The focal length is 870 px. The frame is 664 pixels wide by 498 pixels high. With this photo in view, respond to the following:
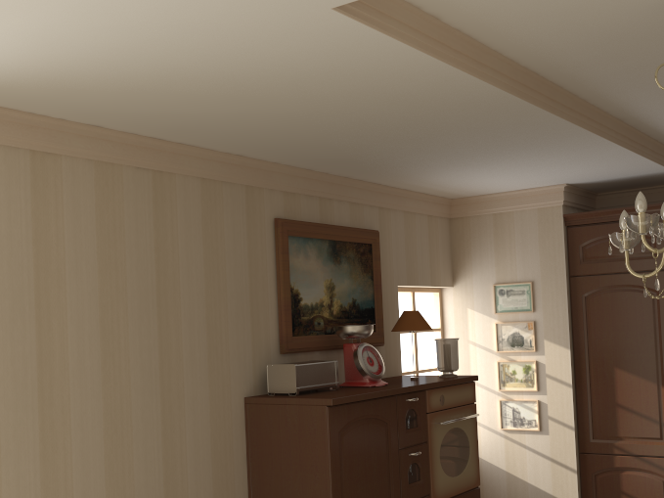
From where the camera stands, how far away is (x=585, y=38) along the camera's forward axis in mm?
3034

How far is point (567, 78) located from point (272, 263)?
1.66 m

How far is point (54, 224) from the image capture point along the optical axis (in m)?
3.26

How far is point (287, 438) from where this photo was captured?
154 inches

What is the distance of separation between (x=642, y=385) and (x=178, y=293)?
305 centimetres

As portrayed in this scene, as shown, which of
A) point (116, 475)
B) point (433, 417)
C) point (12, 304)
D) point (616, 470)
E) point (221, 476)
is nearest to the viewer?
point (12, 304)

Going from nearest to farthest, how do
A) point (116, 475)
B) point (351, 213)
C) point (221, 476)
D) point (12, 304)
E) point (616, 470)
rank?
point (12, 304), point (116, 475), point (221, 476), point (351, 213), point (616, 470)

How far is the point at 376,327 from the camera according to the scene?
5078 millimetres

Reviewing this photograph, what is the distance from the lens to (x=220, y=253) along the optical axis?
4.04 m

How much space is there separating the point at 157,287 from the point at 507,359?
2.88 meters

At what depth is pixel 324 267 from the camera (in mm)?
4698

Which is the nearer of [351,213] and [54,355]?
[54,355]

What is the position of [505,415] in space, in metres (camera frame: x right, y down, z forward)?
(1.14, 1.10, 5.75)

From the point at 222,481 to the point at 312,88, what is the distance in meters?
1.87

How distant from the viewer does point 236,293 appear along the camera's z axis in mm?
4102

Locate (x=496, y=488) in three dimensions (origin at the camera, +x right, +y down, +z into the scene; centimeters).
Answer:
(109, 160, 576)

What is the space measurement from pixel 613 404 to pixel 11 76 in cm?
413

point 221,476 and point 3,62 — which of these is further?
point 221,476

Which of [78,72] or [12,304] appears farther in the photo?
[12,304]

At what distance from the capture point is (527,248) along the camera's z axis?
573 cm

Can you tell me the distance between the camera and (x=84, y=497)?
10.6ft

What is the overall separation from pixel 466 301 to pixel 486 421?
0.81 meters

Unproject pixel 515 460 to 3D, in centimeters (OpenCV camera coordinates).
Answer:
(120, 139, 570)
